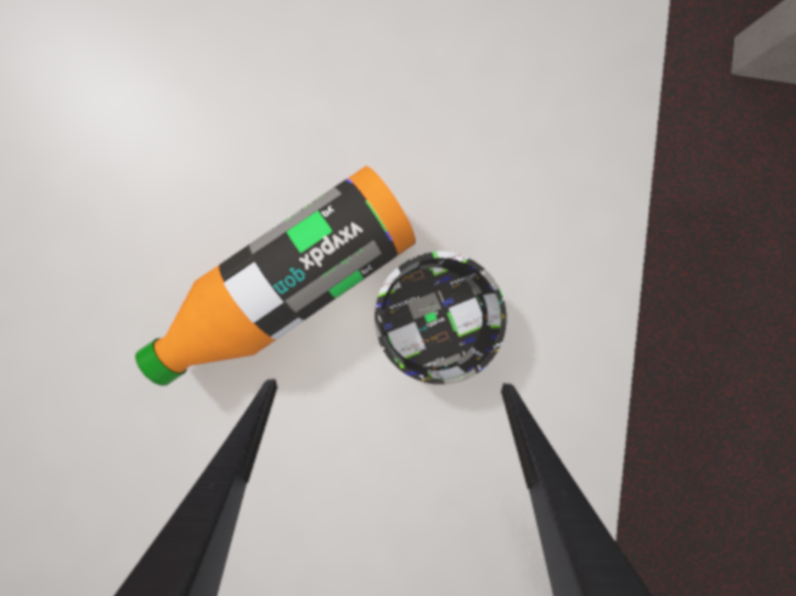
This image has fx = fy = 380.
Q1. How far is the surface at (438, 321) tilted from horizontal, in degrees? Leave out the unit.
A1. 0

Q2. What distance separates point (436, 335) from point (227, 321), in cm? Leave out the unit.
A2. 15

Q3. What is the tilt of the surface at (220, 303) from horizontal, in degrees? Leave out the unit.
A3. 6

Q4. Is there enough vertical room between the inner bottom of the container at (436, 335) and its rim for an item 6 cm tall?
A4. No

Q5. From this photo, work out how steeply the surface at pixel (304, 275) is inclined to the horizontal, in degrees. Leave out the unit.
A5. 22

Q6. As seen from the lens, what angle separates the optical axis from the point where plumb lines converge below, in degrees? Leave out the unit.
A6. 4

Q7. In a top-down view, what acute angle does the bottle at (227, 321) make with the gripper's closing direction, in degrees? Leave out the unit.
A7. 36

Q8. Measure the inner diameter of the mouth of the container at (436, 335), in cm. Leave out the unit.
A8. 8

